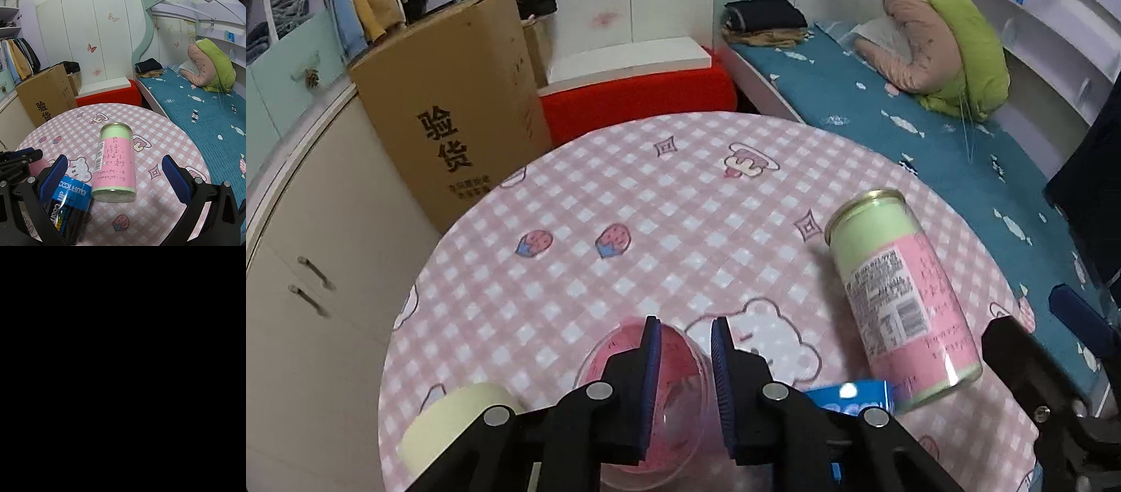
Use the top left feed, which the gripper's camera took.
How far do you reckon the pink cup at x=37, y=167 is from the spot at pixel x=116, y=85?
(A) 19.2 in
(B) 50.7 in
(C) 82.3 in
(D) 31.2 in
B
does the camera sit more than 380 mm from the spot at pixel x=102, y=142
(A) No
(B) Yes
A
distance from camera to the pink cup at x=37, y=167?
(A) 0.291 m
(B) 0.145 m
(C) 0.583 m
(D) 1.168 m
B
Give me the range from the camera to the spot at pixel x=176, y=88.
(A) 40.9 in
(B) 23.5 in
A
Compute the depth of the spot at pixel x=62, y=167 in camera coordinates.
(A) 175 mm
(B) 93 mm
B
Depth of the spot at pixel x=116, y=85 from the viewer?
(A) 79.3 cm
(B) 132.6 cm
B
